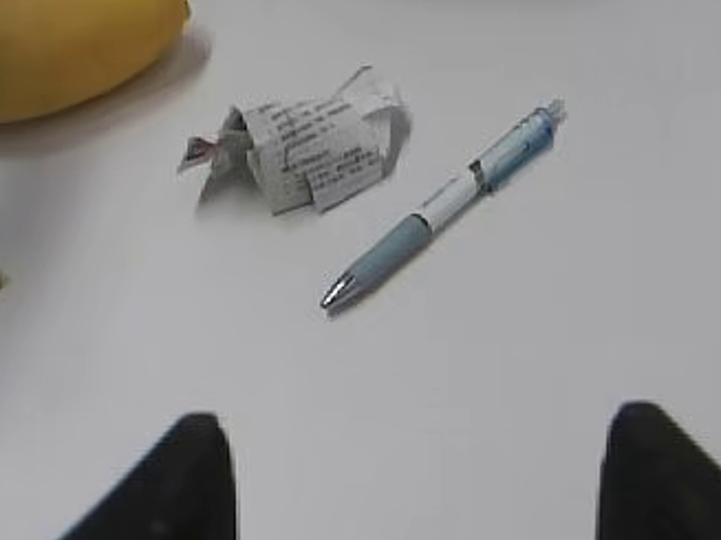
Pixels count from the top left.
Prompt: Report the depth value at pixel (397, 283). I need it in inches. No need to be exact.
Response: Pixel (397, 283) sits about 16 in away.

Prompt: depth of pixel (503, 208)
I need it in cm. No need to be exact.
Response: Somewhere near 43 cm.

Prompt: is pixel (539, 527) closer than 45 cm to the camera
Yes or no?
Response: yes

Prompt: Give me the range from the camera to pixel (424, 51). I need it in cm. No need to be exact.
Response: It's roughly 49 cm from the lens.

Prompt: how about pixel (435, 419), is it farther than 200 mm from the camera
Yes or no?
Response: yes

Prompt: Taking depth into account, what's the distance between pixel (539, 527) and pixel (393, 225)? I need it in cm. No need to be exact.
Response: Around 14 cm, point to point.

